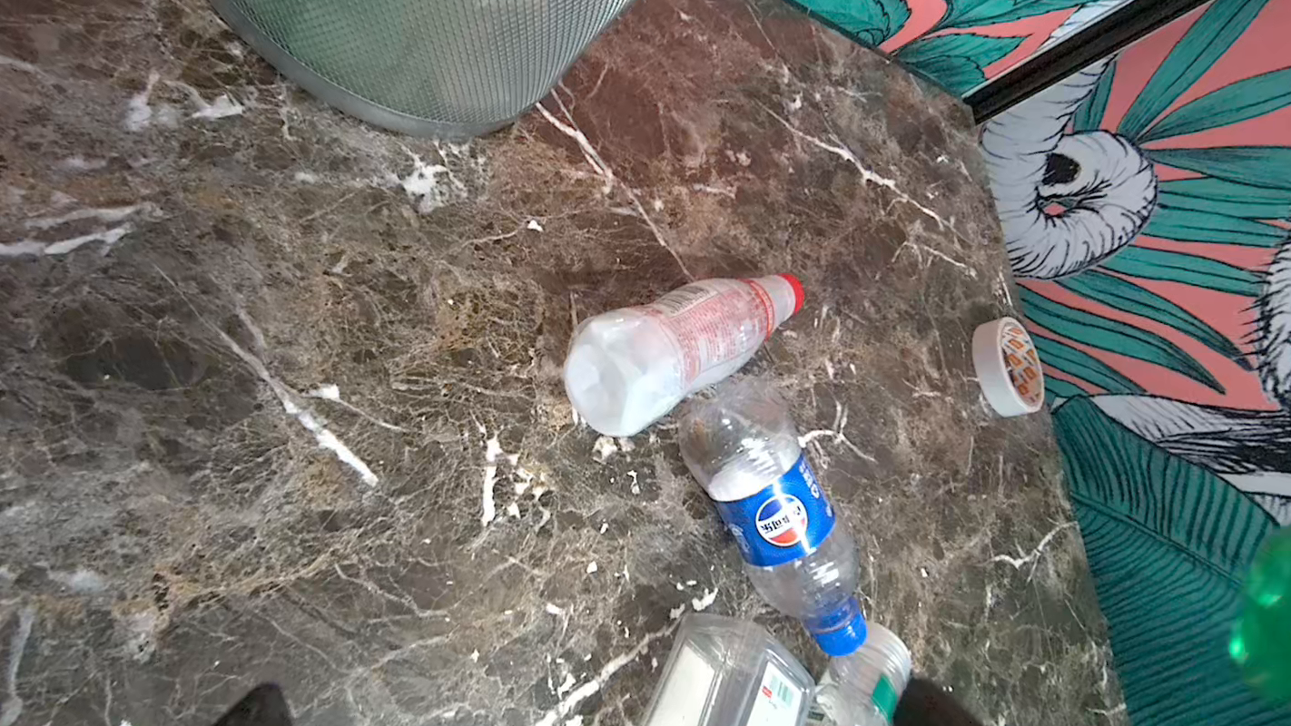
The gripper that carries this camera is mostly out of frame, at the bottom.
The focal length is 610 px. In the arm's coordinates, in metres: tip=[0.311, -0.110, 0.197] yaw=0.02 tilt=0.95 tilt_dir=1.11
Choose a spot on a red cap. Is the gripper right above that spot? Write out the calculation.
Red cap: at (791, 296)
Where the gripper would land: (323, 645)
Error right in the image ≈ 0.263 m
Error up in the image ≈ 0.193 m
Image right, in the arm's axes = (cos(yaw), sin(yaw)) = (cos(0.02), sin(0.02)) = (1.000, 0.020)
Image up, in the arm's axes = (-sin(yaw), cos(yaw)) = (-0.020, 1.000)
Move = error right * image right + error up * image up = 0.263 * (1.000, 0.020) + 0.193 * (-0.020, 1.000) = (0.259, 0.198) m
New position = tip + move = (0.311, -0.110) + (0.259, 0.198) = (0.570, 0.088) m
Distance to move = sqrt(0.259^2 + 0.198^2) = 0.326 m
Lined up (within 0.02 m)? 0.326 >= 0.02, so no
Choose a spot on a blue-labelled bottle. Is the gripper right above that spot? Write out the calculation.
Blue-labelled bottle: at (780, 523)
Where the gripper would land: (323, 645)
Error right in the image ≈ 0.213 m
Error up in the image ≈ 0.050 m
Image right, in the arm's axes = (cos(yaw), sin(yaw)) = (cos(0.02), sin(0.02)) = (1.000, 0.020)
Image up, in the arm's axes = (-sin(yaw), cos(yaw)) = (-0.020, 1.000)
Move = error right * image right + error up * image up = 0.213 * (1.000, 0.020) + 0.050 * (-0.020, 1.000) = (0.212, 0.054) m
New position = tip + move = (0.311, -0.110) + (0.212, 0.054) = (0.523, -0.056) m
Distance to move = sqrt(0.212^2 + 0.054^2) = 0.219 m
Lined up (within 0.02 m)? 0.219 >= 0.02, so no
